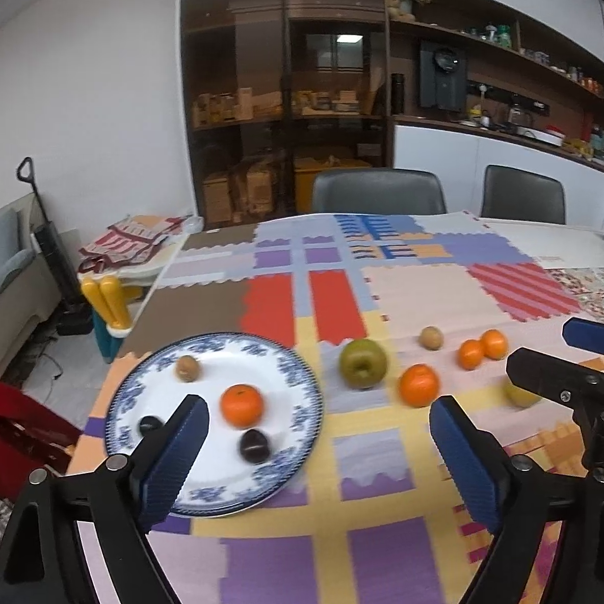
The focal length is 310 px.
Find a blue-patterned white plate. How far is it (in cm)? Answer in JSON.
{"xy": [221, 484], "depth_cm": 21.4}
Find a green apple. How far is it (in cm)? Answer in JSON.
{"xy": [363, 362], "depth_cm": 28.4}
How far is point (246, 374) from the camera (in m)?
0.318
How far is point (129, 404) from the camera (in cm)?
27.1
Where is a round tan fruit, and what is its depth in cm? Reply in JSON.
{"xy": [431, 339], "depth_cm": 33.8}
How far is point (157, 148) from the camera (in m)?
1.279
